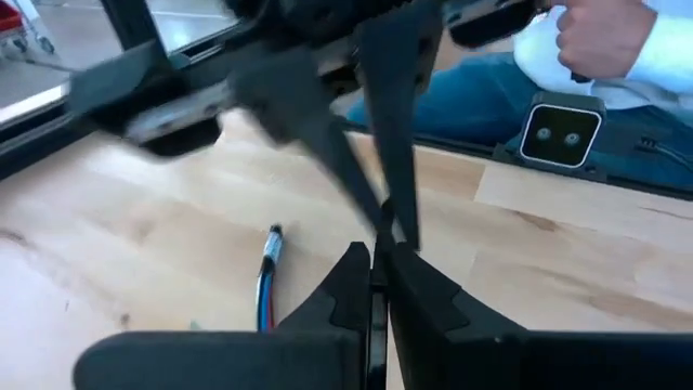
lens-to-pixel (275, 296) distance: 203 millimetres
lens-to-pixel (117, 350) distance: 35 millimetres
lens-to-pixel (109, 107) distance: 114 millimetres
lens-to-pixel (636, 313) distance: 176 millimetres
